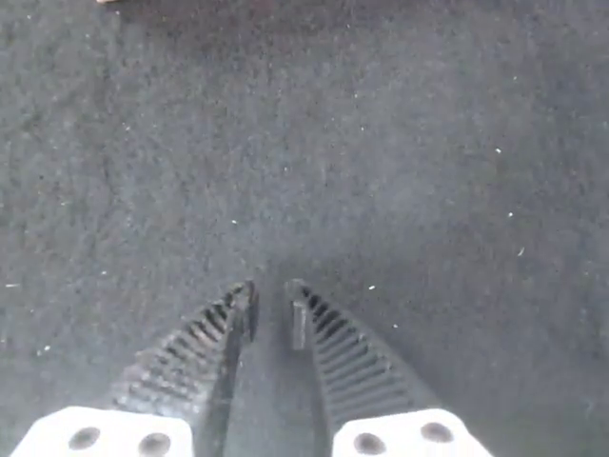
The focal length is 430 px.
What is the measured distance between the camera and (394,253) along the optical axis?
140 mm

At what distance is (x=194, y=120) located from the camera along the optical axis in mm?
144

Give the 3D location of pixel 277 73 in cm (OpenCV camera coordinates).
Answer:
(-0.7, -5.2, 14.9)

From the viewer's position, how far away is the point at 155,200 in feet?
0.46

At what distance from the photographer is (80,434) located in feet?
0.25

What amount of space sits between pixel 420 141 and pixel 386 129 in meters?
0.01

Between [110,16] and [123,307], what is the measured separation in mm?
100

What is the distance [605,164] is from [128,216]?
0.16 m

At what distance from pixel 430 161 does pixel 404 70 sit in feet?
0.12

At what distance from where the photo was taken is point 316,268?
140 millimetres

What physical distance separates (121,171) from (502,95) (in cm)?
13.3

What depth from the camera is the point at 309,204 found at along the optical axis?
0.14m

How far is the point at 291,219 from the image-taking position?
141 millimetres

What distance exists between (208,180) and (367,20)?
0.259ft

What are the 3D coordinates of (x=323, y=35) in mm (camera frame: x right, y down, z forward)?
(9, -67, 153)

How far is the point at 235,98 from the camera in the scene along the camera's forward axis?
145mm

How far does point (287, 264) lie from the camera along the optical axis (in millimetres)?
140

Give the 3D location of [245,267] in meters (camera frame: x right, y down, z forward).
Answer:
(-0.017, 0.014, 0.139)
